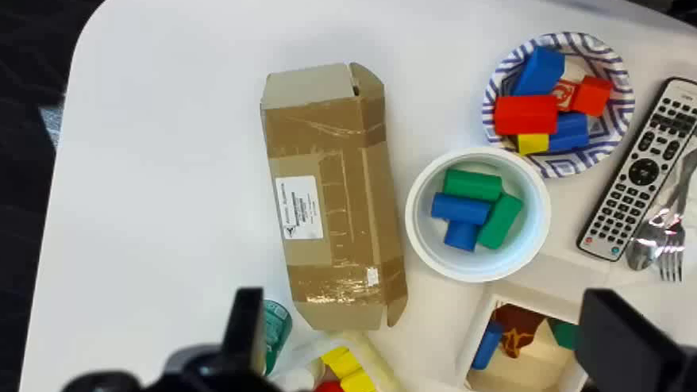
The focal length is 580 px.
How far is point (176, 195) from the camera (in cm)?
76.2
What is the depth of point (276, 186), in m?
0.680
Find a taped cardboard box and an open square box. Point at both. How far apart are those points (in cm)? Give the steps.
Taped cardboard box: at (341, 207), depth ≈ 65.9 cm
Open square box: at (524, 375), depth ≈ 73.6 cm
Offset across the image ≈ 31.4 cm
Depth offset = 73.6 − 65.9 = 7.7 cm
Straight-line distance = √(offset across the image² + depth offset²) = √(31.4² + 7.7²) = 32.3 cm
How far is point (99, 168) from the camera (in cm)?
77.2
